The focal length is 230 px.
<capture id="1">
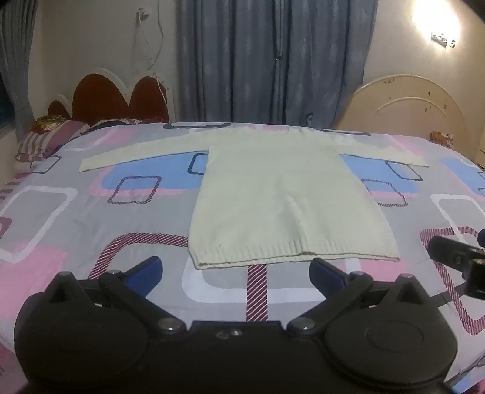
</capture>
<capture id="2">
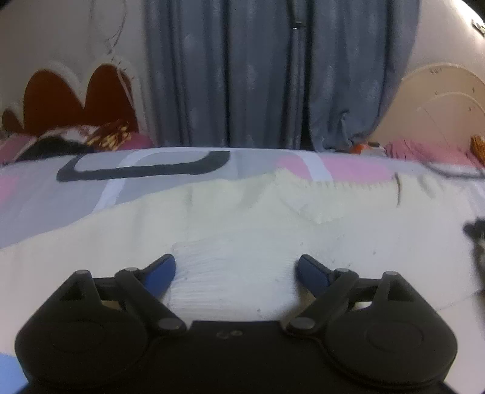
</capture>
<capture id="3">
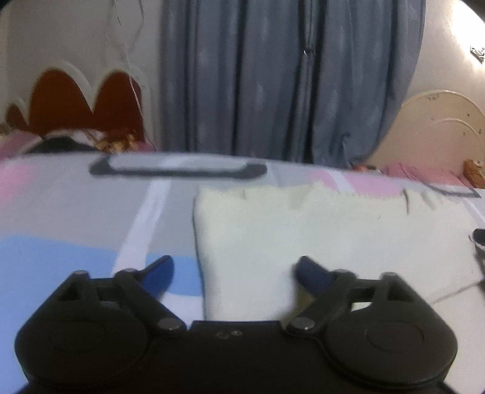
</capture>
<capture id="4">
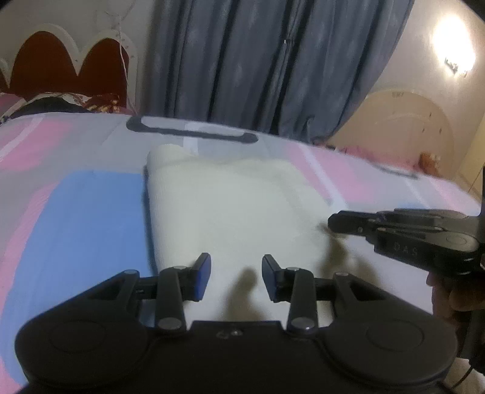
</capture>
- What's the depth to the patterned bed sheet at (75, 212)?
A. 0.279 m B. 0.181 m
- B
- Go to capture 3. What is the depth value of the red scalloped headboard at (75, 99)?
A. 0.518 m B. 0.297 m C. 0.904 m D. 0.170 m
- C
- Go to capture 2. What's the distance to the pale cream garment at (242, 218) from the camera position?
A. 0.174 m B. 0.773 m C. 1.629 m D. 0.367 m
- A
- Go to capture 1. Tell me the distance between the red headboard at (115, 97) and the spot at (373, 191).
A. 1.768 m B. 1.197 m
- A
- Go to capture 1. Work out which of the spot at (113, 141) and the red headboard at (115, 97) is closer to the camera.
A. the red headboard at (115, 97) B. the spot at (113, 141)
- B
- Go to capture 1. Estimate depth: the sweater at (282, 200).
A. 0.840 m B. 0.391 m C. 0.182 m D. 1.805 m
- B
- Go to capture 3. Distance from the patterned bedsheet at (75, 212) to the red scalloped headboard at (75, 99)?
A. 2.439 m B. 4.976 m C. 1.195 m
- C
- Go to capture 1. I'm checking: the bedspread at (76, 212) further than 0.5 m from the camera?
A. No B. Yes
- A
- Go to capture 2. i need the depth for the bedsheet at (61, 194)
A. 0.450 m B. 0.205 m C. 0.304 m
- B
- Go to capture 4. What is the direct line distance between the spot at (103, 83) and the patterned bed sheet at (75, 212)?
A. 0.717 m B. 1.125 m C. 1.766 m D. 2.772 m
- B
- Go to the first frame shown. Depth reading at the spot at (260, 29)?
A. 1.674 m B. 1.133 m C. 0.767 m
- B
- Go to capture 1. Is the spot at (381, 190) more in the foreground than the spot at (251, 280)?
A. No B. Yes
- A
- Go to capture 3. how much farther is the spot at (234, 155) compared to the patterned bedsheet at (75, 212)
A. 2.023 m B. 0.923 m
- B
